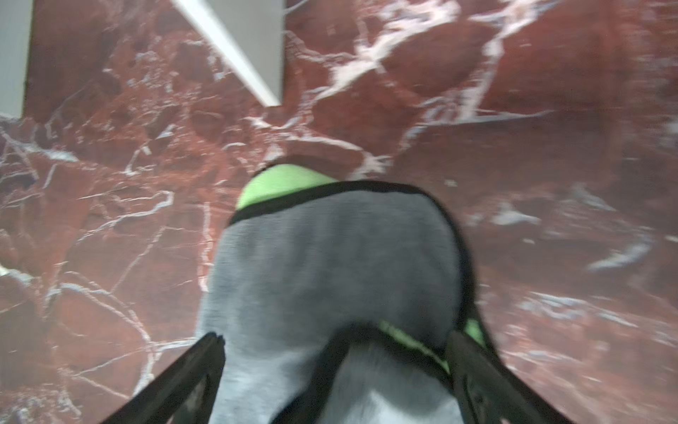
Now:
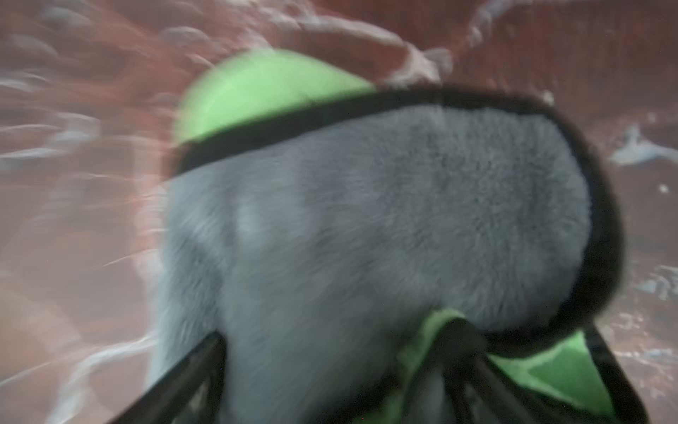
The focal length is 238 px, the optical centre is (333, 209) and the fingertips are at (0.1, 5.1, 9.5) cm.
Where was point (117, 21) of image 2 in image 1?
[198, 139]
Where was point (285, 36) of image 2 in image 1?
[294, 148]
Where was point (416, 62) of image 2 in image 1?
[370, 163]
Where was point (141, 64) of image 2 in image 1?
[211, 163]
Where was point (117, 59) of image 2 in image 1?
[198, 160]
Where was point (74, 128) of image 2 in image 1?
[166, 199]
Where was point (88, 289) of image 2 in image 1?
[165, 300]
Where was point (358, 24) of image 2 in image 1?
[336, 142]
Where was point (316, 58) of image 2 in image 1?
[306, 168]
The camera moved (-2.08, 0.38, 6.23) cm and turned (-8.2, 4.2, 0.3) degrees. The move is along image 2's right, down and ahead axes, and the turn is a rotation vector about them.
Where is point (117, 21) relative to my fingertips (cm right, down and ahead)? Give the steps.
Same point in image 1: (198, 139)
Lens distortion: small
Corrected for the turn = (198, 139) rotated by (8.2, -4.2, -0.3) degrees = (165, 96)
Disparity in y = 96 − 21 = 75 px
Pixels from centre = 96 − 209 = -113 px
Depth = (focal length × move down − pixels from centre × move ahead) ÷ disparity = (238 × 0.38 − (-113) × 6.23) ÷ 75 = (90.44 − (-703.99)) ÷ 75 = 794.43 ÷ 75 = 10.6 cm
Right of the camera ≈ -9.7 cm
Down from the camera ≈ -7.8 cm
From the fingertips = (right, down, depth) − fingertips = (-9.7, -7.8, 10.6) − (0.1, 5.1, 9.5) = (-9.8, -12.9, 1.1) cm
Would the fingertips close on that exact spot? no
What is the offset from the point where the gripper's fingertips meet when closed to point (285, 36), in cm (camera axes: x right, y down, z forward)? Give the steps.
Same point in image 1: (294, 148)
Lens distortion: small
Corrected for the turn = (294, 148) rotated by (8.2, -4.2, -0.3) degrees = (273, 109)
Disparity in y = 109 − 36 = 73 px
Pixels from centre = 109 − 209 = -100 px
Depth = (focal length × move down − pixels from centre × move ahead) ÷ disparity = (238 × 0.38 − (-100) × 6.23) ÷ 73 = (90.44 − (-623)) ÷ 73 = 713.44 ÷ 73 = 9.8 cm
Right of the camera ≈ -1.9 cm
Down from the camera ≈ -6.6 cm
From the fingertips = (right, down, depth) − fingertips = (-1.9, -6.6, 9.8) − (0.1, 5.1, 9.5) = (-2.0, -11.7, 0.3) cm
Would the fingertips close on that exact spot? no
